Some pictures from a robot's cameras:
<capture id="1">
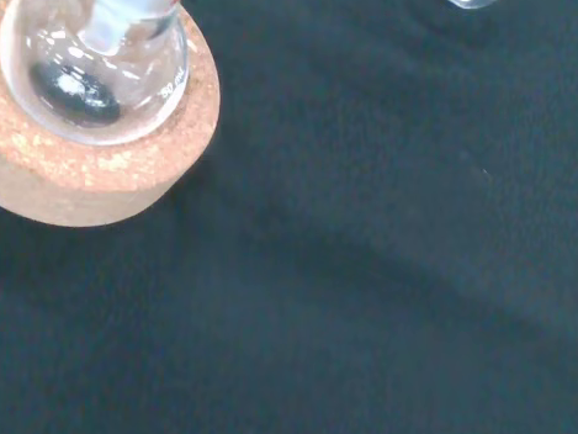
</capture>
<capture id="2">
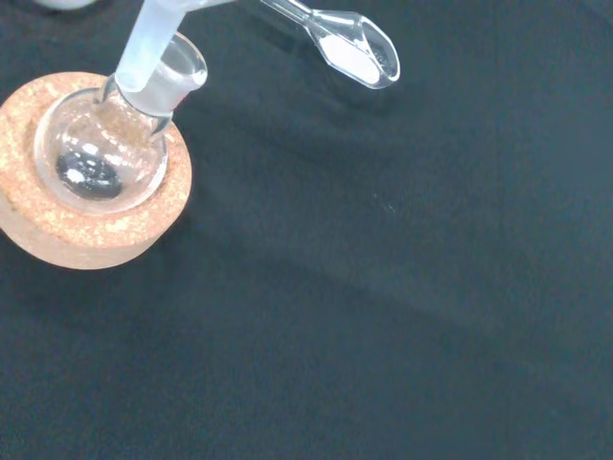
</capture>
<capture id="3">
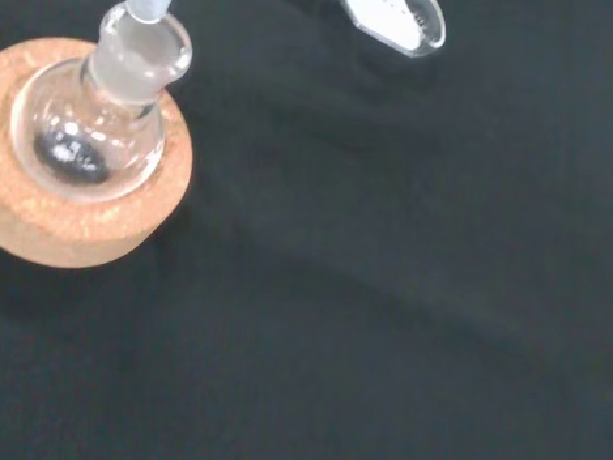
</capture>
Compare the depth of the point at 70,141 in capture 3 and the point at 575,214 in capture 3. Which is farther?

the point at 575,214 in capture 3

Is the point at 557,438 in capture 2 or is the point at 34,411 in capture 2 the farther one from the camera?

the point at 557,438 in capture 2

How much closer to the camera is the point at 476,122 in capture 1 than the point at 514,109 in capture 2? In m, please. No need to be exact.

0.14 meters

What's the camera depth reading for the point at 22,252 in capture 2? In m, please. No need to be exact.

0.24 meters

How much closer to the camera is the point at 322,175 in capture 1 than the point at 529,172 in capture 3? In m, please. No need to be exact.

0.16 meters

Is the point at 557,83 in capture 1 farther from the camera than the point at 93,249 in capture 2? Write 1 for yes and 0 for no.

1

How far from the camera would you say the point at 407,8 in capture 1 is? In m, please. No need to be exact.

0.34 meters

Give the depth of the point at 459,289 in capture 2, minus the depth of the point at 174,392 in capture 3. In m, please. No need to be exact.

0.07 meters

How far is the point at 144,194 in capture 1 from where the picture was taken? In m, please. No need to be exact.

0.22 meters

